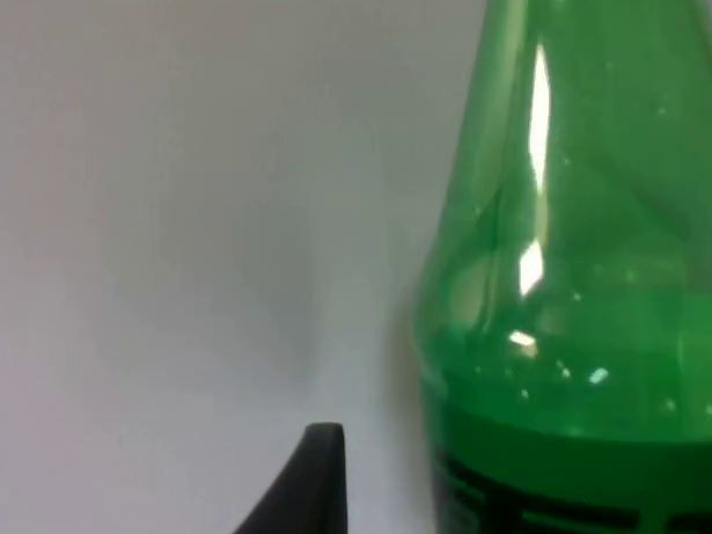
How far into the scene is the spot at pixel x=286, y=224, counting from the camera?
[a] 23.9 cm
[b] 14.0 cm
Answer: b
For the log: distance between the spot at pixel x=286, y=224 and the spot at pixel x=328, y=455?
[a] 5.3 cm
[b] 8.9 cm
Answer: a
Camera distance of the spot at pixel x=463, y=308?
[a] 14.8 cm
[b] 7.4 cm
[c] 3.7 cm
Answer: a
